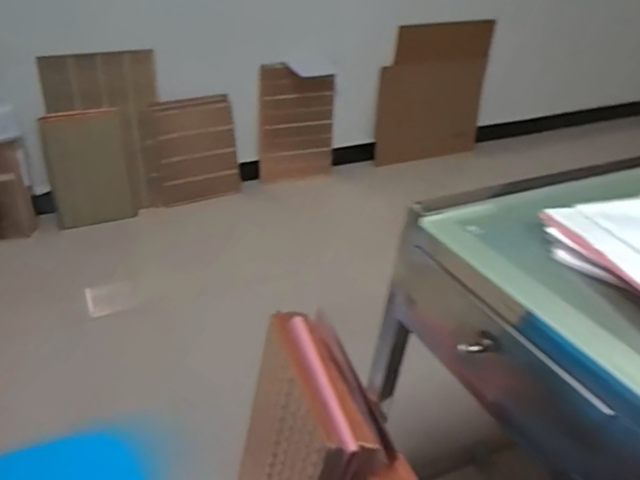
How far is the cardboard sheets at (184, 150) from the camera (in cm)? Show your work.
Edges: (184, 98), (197, 201)
True span ≈ 40.4 cm
Apparent span = √((197 − 184)² + (201 − 98)²) = 104 px
Focal length ≈ 500 px
Distance from the camera = focal length × true span / apparent span = 500 × 40.4 / 104 = 194.2 cm
